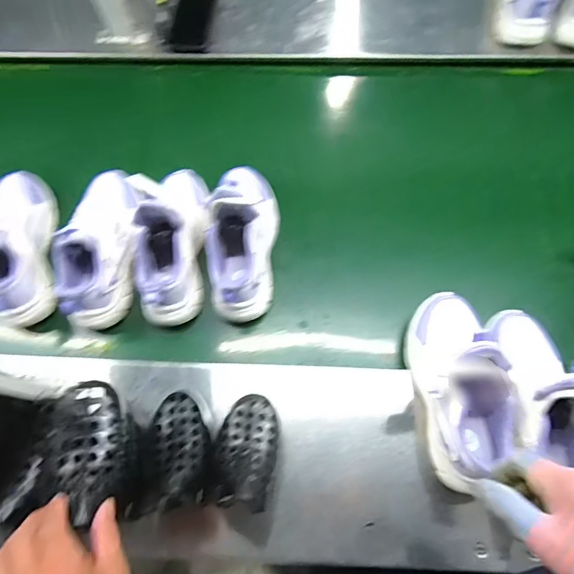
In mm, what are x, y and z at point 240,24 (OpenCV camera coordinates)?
(-87, -493, 824)

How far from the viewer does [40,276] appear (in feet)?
2.19

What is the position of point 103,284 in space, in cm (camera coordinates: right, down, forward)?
(-25.6, -0.3, 61.3)

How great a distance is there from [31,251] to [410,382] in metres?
0.58

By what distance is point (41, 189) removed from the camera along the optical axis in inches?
28.32

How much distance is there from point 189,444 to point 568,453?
0.45 m

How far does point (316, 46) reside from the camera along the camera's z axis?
2.668 ft

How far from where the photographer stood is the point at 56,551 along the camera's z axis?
330 mm

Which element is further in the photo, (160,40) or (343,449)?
(160,40)

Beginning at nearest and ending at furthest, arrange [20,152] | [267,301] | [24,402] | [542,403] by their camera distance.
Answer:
[542,403]
[24,402]
[267,301]
[20,152]

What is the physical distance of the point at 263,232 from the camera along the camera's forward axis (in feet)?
2.23

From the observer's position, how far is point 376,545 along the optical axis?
537 mm

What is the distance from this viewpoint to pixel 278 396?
0.61 meters

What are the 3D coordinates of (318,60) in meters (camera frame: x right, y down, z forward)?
(0.058, -0.420, 0.814)

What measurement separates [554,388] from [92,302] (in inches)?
22.53

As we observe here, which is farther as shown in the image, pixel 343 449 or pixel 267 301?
pixel 267 301

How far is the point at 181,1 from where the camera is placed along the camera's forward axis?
2.702 feet

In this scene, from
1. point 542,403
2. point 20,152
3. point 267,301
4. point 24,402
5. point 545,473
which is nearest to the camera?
point 545,473

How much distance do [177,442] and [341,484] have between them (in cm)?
20.9

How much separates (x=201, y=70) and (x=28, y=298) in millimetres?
500

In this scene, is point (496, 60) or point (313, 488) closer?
point (313, 488)

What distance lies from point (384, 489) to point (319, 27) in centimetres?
79.3

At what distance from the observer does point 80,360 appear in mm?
626
